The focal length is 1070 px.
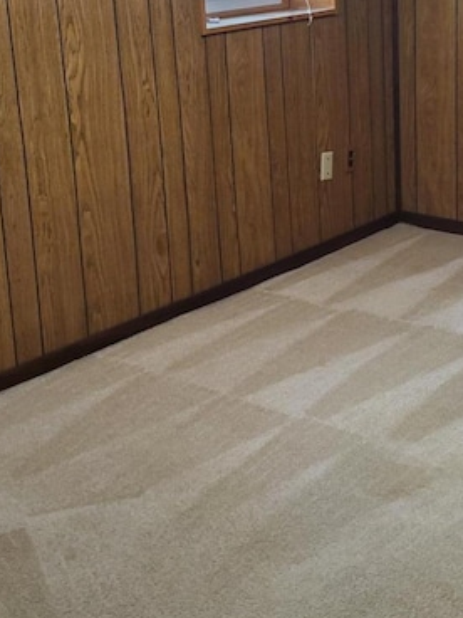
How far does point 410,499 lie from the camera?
2.64m

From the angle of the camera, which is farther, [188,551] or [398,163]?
[398,163]

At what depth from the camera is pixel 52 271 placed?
3.39 m

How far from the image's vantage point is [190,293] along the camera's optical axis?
385cm

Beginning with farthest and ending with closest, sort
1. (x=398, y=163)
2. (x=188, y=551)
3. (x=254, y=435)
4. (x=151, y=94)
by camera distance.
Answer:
(x=398, y=163) > (x=151, y=94) > (x=254, y=435) > (x=188, y=551)

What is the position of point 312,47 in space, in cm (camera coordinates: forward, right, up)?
(409, 32, 102)

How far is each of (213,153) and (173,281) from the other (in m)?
0.48

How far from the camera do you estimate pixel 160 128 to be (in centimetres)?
358

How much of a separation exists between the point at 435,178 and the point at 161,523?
2443mm

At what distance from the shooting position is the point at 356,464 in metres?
2.81

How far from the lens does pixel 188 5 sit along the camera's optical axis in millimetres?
3551

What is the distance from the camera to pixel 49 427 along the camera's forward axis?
309 centimetres

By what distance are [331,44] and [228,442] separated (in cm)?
190

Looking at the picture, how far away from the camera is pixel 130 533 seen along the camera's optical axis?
2576 mm

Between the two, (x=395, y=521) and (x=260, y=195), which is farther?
(x=260, y=195)

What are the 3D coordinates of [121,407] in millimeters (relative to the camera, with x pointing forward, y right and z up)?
(3178, -317, -279)

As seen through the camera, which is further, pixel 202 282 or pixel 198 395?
pixel 202 282

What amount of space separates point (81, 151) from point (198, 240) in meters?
0.64

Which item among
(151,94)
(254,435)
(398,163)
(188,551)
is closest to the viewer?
(188,551)

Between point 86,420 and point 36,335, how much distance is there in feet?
1.38

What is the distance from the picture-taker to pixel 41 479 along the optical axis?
2.82 metres

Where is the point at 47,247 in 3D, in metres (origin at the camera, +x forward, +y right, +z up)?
(3.35, -0.57, 0.19)

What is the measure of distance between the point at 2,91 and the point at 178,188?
2.64ft
